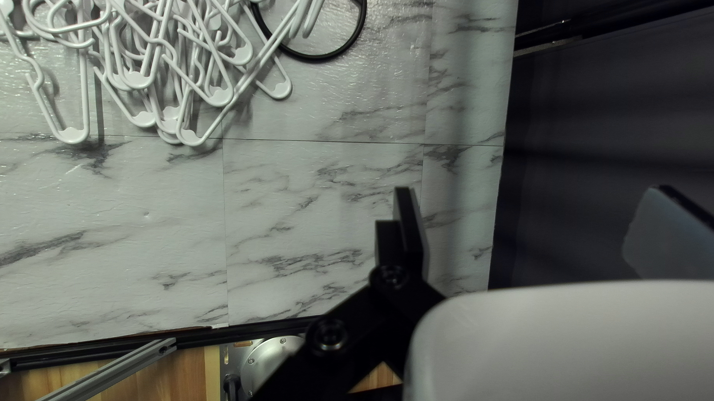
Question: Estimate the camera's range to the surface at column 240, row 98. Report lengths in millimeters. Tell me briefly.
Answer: Somewhere near 540mm.

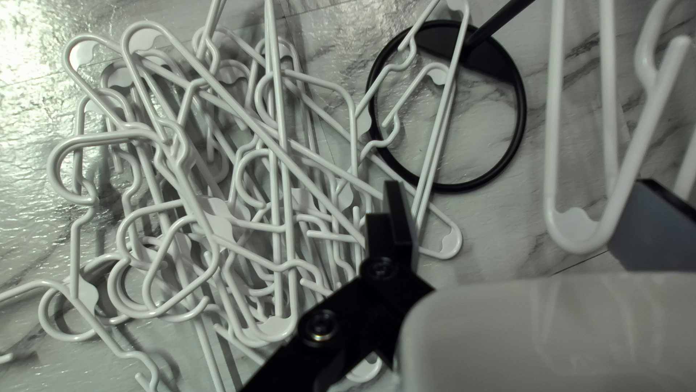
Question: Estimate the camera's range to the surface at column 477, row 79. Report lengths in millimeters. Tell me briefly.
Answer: Somewhere near 373mm.

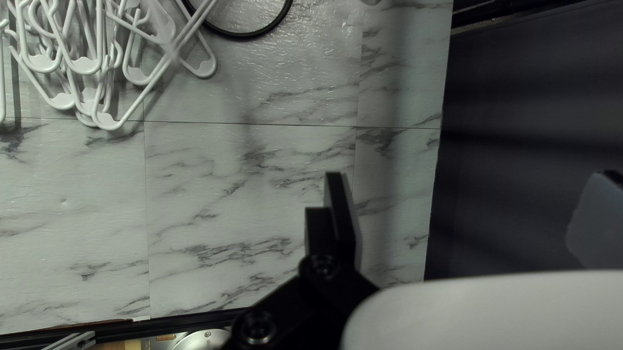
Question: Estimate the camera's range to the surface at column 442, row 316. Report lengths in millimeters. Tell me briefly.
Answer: Somewhere near 71mm.

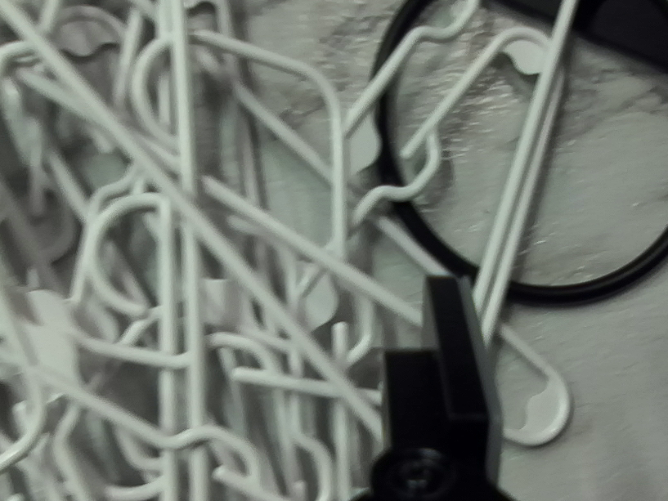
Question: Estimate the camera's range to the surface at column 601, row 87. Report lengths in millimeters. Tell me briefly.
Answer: Somewhere near 390mm.

